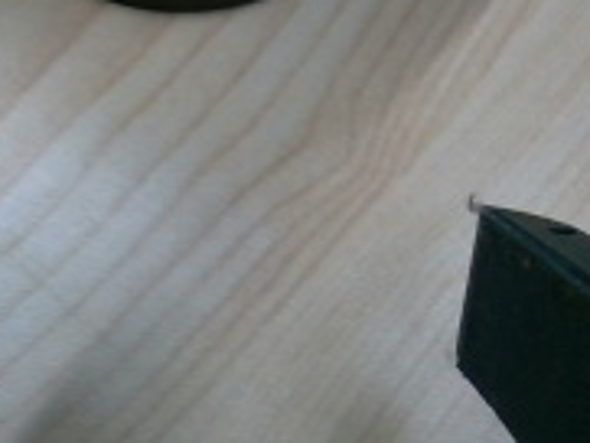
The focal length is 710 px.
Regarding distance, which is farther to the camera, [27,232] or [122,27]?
[122,27]

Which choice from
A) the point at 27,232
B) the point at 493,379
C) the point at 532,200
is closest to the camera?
the point at 493,379

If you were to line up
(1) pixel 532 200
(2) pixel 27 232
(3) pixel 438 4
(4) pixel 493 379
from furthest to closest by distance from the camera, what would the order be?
(3) pixel 438 4
(1) pixel 532 200
(2) pixel 27 232
(4) pixel 493 379

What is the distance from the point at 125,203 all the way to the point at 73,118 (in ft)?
0.07

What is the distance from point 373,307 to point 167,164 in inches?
1.85

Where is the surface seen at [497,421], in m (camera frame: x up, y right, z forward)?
(-0.034, 0.033, 0.123)

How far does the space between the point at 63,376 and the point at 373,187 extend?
0.223 ft

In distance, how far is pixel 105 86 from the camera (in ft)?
0.47

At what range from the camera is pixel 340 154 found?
0.14 m

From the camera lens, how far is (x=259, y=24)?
15.6 centimetres

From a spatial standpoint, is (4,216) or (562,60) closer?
(4,216)

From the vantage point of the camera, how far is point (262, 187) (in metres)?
0.14

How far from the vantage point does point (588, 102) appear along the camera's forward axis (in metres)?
0.16

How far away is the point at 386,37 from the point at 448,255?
0.169ft

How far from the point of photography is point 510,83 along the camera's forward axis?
6.23 inches

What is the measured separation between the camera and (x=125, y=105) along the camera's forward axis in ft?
0.46

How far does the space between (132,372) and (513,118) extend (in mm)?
92

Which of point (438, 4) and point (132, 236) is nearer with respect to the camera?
point (132, 236)

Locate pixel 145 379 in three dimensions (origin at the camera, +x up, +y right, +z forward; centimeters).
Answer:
(-2.7, -2.5, 11.6)

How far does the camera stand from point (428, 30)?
16.2 cm

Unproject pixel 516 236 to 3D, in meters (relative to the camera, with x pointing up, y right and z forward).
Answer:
(-0.002, 0.029, 0.100)

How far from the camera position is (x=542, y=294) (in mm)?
93

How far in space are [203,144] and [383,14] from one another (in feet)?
0.17
